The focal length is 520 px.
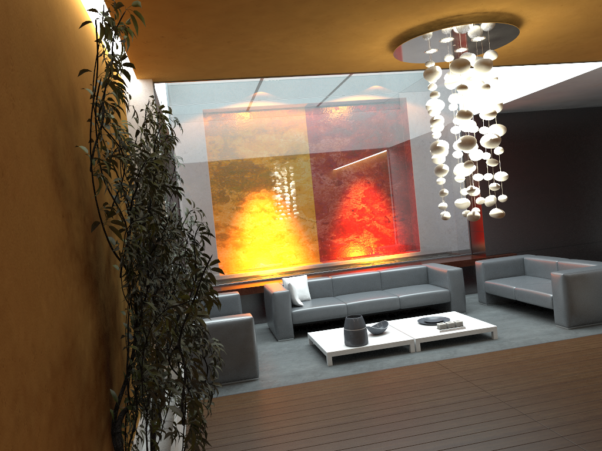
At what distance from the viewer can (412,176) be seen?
29.8 ft

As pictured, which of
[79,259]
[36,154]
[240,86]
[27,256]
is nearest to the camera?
[27,256]

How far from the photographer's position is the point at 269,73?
4.90m

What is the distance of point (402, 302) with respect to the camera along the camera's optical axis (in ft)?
23.5

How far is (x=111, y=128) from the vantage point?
3.64 meters

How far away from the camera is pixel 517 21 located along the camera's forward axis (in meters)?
4.09

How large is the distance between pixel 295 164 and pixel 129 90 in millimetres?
4286

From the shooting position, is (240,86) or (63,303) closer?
(63,303)

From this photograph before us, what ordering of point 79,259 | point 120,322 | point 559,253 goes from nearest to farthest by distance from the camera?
point 79,259 < point 120,322 < point 559,253

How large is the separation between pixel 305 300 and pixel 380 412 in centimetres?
335

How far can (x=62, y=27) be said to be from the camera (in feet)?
7.84

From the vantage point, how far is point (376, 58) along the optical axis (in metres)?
4.74

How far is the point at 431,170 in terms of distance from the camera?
9.14m

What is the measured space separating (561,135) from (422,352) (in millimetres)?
5518

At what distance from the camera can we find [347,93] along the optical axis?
29.0ft

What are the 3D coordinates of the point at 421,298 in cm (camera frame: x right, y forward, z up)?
(167, 722, -101)

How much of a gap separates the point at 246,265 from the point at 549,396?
527 centimetres

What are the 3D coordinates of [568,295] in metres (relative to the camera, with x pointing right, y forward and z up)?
(3.10, 6.04, -0.81)

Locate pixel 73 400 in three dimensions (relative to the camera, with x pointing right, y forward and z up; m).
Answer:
(-0.84, 1.93, -0.65)

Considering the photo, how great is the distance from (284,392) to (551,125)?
22.9 feet

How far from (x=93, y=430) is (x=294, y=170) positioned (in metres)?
6.77

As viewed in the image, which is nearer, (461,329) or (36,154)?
(36,154)

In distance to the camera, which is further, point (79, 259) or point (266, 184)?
point (266, 184)
